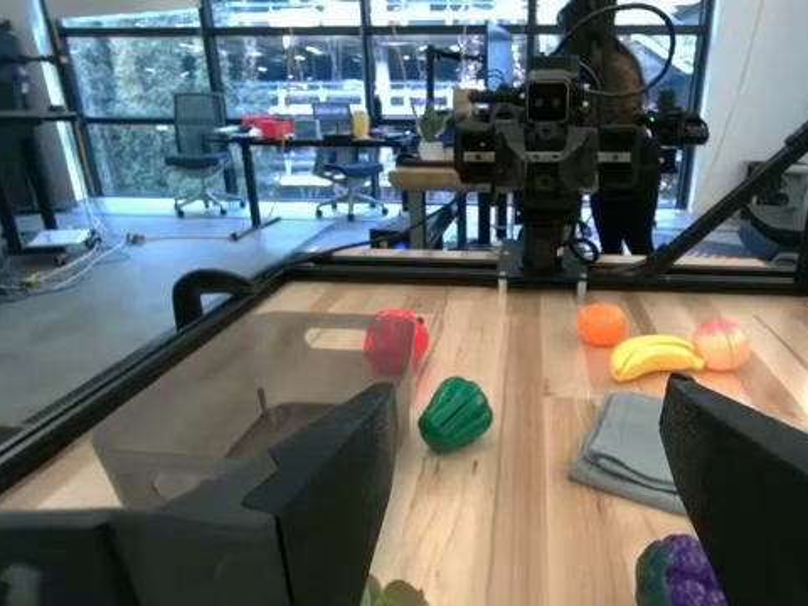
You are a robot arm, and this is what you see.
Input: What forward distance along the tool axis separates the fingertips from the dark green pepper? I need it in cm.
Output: 24.3 centimetres
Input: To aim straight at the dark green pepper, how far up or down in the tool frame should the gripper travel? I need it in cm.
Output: down by 15.1 centimetres
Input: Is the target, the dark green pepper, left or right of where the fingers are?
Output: left
